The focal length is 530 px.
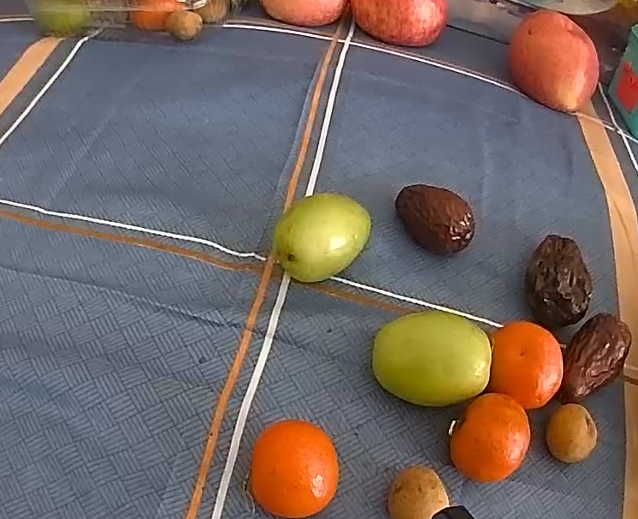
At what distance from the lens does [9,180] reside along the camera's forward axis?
26.6cm

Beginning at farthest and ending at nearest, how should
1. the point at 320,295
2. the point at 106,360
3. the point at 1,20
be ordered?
the point at 1,20
the point at 320,295
the point at 106,360

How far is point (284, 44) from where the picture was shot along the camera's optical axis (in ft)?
1.210

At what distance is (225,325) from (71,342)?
0.070 meters

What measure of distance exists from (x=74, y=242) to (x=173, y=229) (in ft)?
0.166

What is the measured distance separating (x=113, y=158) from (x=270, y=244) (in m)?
0.109

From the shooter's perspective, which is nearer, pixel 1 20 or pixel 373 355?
pixel 373 355

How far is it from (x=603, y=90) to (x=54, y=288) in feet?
1.563

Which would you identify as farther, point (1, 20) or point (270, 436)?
point (1, 20)

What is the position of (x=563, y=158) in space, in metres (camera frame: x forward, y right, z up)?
(0.331, 0.169, 0.074)

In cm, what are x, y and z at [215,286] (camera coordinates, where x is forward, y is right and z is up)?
(23.9, -4.8, -1.2)

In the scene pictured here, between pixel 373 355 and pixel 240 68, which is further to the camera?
pixel 240 68

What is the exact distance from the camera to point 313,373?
0.220m

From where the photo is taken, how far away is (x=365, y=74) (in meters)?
0.353

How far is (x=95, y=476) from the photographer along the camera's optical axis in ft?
0.586

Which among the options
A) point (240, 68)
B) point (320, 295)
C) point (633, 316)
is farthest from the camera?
point (240, 68)

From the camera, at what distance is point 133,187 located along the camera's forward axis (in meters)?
0.270

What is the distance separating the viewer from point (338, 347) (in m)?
0.229

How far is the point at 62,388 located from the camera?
0.650 ft

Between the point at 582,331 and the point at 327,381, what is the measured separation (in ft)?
0.422

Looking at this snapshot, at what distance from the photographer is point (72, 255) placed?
0.785 ft

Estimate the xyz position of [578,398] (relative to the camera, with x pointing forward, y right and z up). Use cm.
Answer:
(21.7, 12.3, -5.7)

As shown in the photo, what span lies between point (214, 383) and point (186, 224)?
0.286 feet
